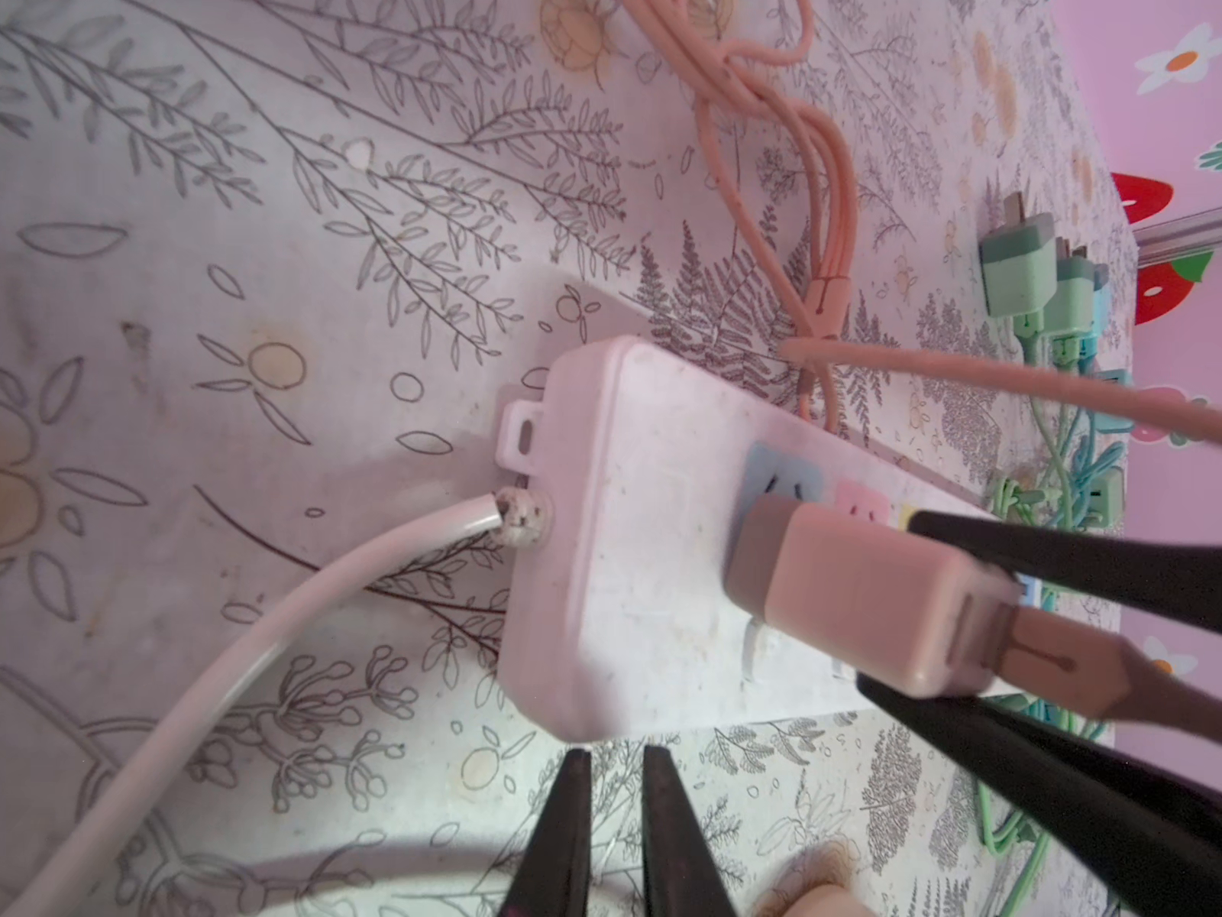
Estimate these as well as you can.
If a sheet slid horizontally across the camera's lens and covered the plug at (878, 594) before the white power strip at (654, 450), which side did it come in from, left or right?
=> right
Wedging a spacer between the plug at (878, 594) and the white power strip at (654, 450), should it be placed just right or left of the plug at (878, 594) in the image?
=> left
If a waterline drawn on the image rose steadily from its bottom edge, which of the white power strip at (654, 450) or the plug at (878, 594) would it reach last?
=> the white power strip
